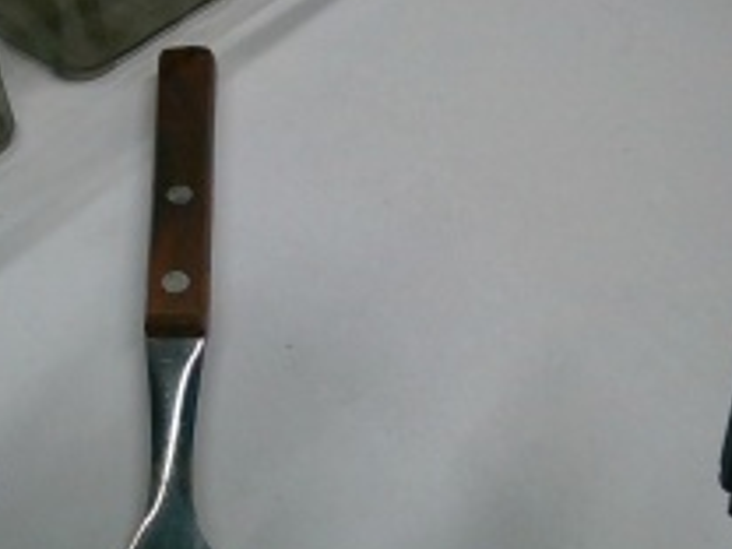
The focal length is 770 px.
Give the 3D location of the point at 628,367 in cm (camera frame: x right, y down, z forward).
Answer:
(5.7, 2.1, 17.4)

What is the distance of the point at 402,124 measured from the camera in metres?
0.22

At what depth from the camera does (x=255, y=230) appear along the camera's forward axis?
0.19 m

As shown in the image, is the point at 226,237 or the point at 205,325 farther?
the point at 226,237

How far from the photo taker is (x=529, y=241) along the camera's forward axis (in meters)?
0.20

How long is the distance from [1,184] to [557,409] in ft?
0.47

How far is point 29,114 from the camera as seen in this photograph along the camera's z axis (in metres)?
0.20

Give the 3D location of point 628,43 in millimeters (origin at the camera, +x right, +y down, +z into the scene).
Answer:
(83, -74, 255)

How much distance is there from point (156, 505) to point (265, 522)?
0.81 inches

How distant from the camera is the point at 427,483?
0.493 ft

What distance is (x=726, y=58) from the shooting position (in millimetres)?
255

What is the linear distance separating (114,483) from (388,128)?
0.404ft

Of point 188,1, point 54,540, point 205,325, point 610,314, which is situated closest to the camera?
point 54,540

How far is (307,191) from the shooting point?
19.8 centimetres

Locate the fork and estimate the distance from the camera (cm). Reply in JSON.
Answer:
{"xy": [177, 395], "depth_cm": 15.1}

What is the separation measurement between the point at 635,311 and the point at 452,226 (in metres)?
0.05

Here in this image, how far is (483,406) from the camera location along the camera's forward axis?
6.42 inches

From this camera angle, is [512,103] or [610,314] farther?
[512,103]
